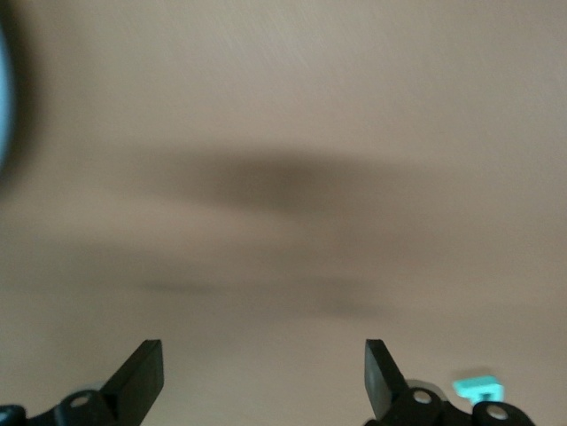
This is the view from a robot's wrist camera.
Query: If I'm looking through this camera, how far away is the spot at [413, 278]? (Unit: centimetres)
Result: 22.8 cm
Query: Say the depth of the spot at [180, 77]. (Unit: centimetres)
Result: 18.4 cm
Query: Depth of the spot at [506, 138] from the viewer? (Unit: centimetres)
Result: 19.8 cm
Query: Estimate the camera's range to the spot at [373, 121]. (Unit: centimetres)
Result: 19.4 cm
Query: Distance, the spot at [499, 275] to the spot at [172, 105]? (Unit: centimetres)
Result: 23.3 cm
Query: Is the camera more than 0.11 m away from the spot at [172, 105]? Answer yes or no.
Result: Yes
